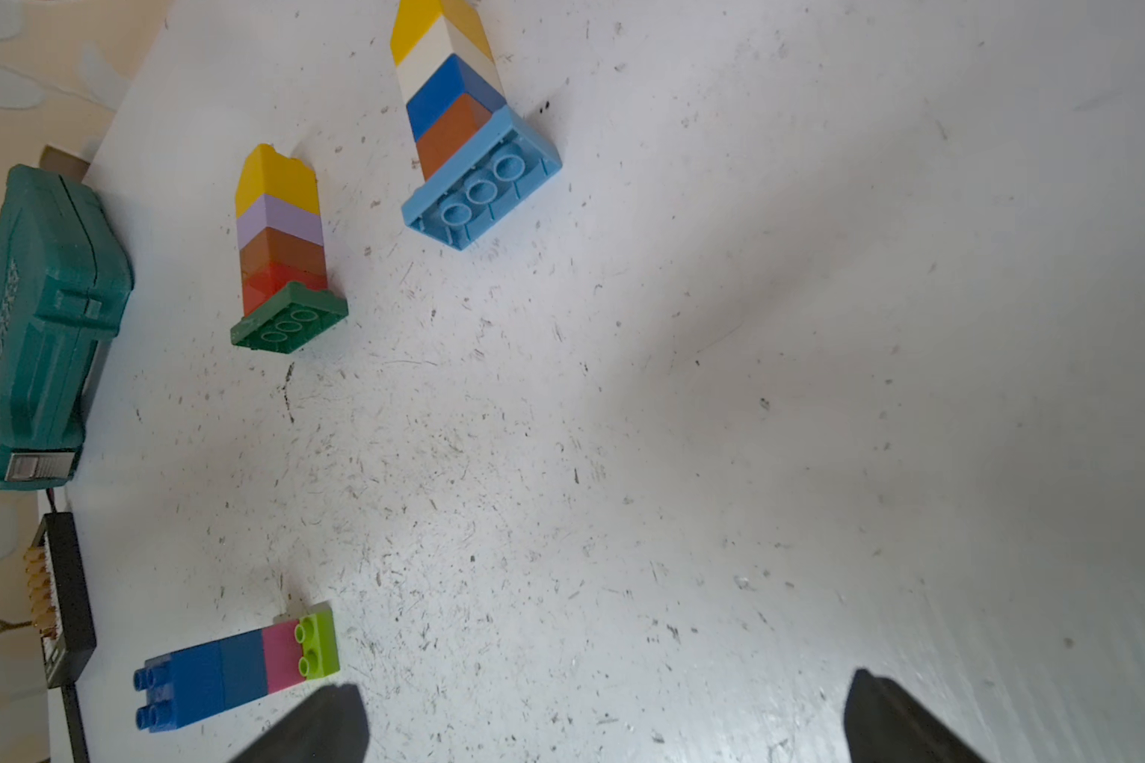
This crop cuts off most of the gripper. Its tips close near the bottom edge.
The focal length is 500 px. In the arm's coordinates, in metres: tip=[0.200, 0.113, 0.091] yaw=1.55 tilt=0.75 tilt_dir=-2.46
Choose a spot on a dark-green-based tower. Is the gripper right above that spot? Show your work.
Dark-green-based tower: pixel (282, 248)
Spot straight below the gripper: (732, 612)
Offset right in the picture ~ -0.238 m
Offset up in the picture ~ 0.157 m
Picture right, in the arm's axes = (cos(yaw), sin(yaw)) = (cos(1.55), sin(1.55)) = (0.021, 1.000)
Picture up, in the arm's axes = (-sin(yaw), cos(yaw)) = (-1.000, 0.021)
Move = offset right * picture right + offset up * picture up = -0.238 * (0.021, 1.000) + 0.157 * (-1.000, 0.021) = (-0.162, -0.235) m
Target = tip + move = (0.200, 0.113) + (-0.162, -0.235) = (0.038, -0.122) m
Distance to move = sqrt((-0.162)**2 + (-0.235)**2) = 0.285 m
Lined up (within 0.02 m)? 0.285 >= 0.02, so no
